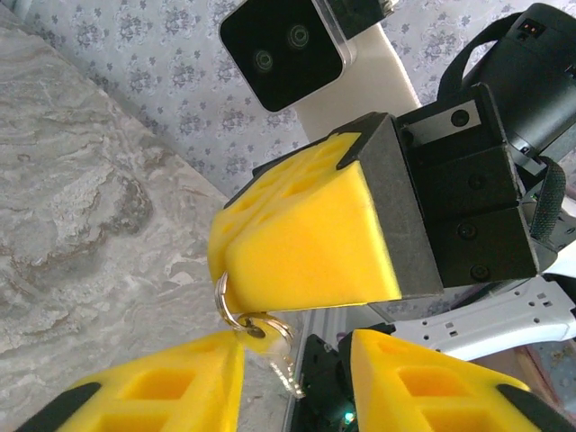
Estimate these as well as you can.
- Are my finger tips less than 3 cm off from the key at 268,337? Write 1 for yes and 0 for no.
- 1
